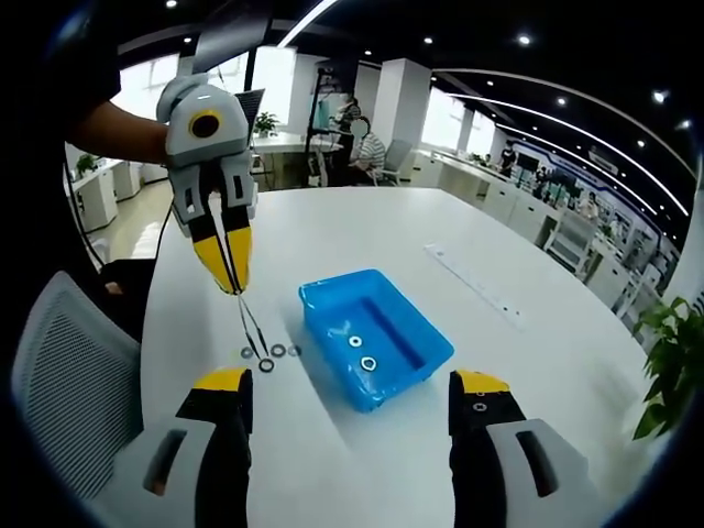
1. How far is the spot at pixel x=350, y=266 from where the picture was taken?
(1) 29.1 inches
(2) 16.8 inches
2
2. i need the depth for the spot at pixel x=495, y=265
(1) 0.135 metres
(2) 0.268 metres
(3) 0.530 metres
3
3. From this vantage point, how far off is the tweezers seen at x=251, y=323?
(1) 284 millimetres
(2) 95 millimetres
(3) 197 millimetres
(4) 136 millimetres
1
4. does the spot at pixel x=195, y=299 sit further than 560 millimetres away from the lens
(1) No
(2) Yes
1
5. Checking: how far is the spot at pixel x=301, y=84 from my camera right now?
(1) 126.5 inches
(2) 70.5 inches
1
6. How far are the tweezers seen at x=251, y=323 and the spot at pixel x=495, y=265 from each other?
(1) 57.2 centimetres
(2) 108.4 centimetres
1
